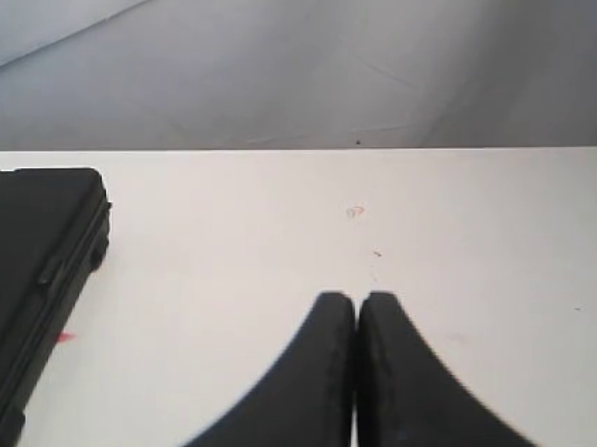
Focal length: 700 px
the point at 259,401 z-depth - 3.2 inches.
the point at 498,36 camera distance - 36.8 inches.
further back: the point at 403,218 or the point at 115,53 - The point at 115,53.
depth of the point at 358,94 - 38.3 inches.
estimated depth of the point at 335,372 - 3.5 inches.
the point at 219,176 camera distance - 25.7 inches.
